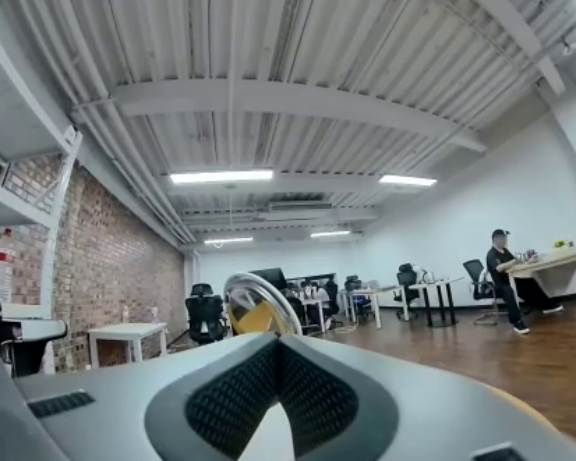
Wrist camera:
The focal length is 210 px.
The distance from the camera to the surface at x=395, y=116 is 2104 mm.
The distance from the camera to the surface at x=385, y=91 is 1968 mm.
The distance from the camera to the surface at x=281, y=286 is 1399 mm.
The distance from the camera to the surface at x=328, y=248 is 5158 mm.
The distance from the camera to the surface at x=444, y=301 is 3412 mm.
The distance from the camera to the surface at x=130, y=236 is 2602 mm.
